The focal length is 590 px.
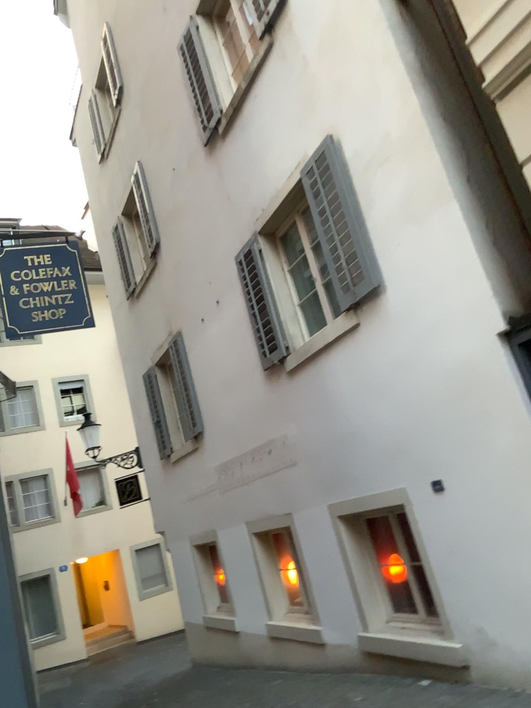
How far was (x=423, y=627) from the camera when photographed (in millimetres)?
4727

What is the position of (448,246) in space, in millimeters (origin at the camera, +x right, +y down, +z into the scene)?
(1247, -680, 3973)

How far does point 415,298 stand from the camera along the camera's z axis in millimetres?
4297

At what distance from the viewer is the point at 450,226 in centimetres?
393

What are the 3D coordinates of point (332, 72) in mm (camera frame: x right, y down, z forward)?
(556, -2254, 4812)

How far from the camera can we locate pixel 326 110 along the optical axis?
4918 mm

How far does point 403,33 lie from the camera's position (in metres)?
4.33

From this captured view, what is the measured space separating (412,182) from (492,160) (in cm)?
56

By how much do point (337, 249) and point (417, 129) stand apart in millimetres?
1188

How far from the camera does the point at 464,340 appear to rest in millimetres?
3936

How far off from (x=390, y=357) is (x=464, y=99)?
78.2 inches

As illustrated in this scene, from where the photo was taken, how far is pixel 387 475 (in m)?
4.78

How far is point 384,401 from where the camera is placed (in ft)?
15.4

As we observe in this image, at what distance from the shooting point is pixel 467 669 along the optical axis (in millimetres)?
4215

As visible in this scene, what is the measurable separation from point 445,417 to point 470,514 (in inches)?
26.8

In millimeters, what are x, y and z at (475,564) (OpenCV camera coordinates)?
(1462, 1504, 4051)
